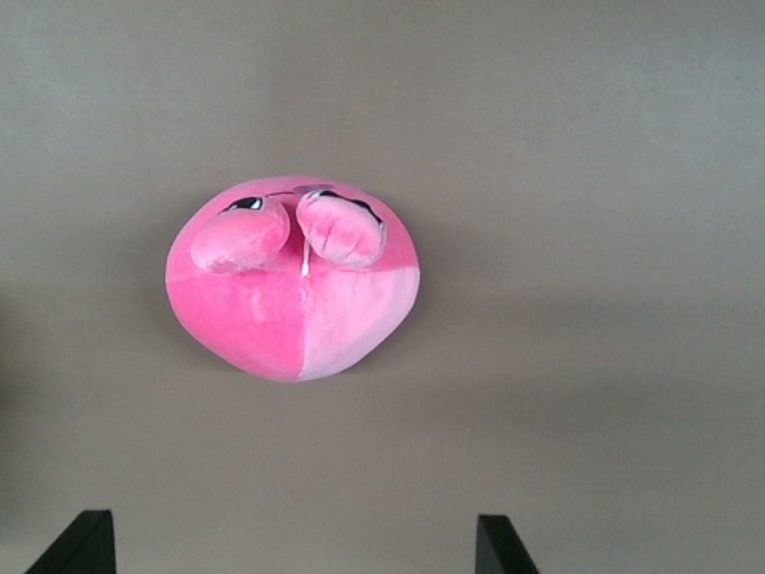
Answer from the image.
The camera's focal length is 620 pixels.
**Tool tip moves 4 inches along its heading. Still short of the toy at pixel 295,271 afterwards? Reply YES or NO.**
YES

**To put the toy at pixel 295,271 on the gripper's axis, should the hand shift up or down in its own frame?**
up

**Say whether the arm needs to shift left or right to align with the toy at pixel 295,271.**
left

